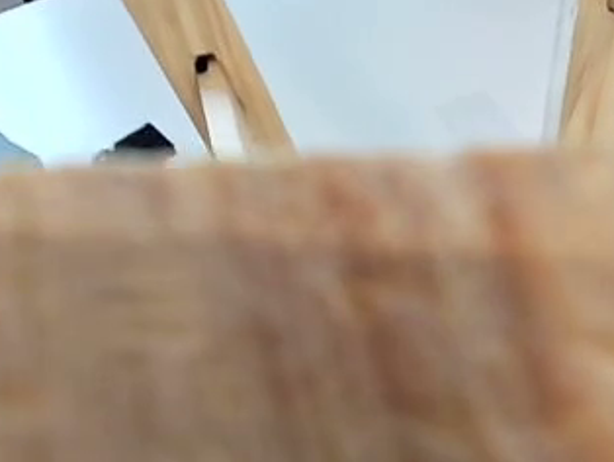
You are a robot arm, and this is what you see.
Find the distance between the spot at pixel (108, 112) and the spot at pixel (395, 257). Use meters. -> I get 0.536 meters.
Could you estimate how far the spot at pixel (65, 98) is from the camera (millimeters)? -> Roughly 583 millimeters from the viewpoint.
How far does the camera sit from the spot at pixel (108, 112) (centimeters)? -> About 54.9 centimeters.
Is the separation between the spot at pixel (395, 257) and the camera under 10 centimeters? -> yes
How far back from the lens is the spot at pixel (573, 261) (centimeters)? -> Roughly 5.9 centimeters from the viewpoint.
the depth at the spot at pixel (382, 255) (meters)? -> Looks like 0.058 meters.
